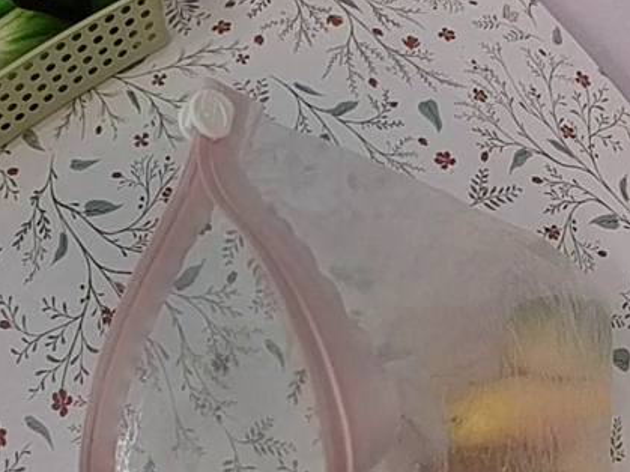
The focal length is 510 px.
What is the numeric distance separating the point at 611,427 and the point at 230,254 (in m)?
0.32

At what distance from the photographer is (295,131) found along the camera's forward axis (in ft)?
1.34

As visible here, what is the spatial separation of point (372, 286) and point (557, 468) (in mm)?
191

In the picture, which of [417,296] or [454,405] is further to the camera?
[417,296]

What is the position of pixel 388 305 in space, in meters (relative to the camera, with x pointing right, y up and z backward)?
(0.053, -0.050, -0.362)

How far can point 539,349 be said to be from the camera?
339 mm

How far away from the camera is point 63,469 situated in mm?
307

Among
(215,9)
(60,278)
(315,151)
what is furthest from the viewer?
(215,9)

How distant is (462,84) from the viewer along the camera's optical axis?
0.43 metres

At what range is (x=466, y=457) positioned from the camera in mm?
314

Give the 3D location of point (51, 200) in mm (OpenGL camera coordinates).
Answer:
(-212, 30, -377)

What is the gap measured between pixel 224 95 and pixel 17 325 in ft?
0.82

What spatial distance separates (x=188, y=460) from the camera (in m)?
0.32

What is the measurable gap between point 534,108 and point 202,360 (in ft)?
1.17

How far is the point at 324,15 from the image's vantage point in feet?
1.49

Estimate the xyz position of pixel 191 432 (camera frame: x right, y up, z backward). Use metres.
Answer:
(-0.084, -0.133, -0.325)

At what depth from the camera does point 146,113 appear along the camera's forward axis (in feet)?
1.34

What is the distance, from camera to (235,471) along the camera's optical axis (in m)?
0.32

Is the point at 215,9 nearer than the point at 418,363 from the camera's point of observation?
No

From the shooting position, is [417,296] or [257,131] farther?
[257,131]

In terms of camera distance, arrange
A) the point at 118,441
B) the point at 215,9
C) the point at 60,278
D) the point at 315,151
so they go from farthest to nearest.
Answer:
the point at 215,9, the point at 315,151, the point at 60,278, the point at 118,441

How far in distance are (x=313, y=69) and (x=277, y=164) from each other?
100 millimetres

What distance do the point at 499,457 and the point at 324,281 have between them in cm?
17.7
